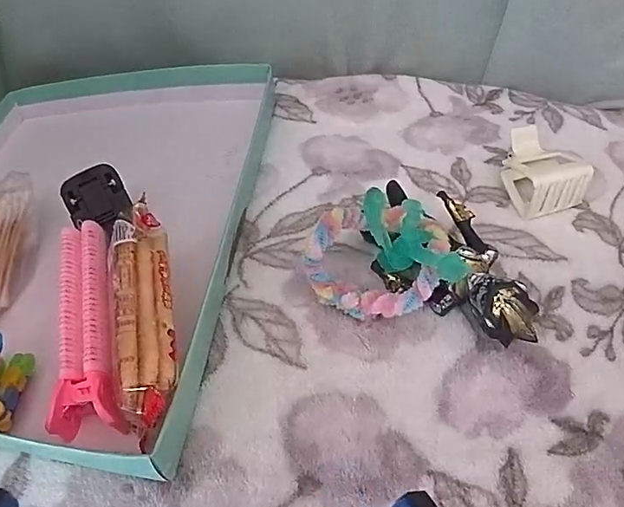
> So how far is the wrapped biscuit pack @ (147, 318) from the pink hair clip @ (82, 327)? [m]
0.045
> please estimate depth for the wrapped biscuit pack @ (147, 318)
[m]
0.203
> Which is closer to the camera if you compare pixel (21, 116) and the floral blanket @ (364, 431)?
floral blanket @ (364, 431)
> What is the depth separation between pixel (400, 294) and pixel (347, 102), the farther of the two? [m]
0.145
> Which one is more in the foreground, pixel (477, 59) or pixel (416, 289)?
pixel (416, 289)
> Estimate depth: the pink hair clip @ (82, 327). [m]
0.224
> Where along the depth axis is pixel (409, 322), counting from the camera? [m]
0.255
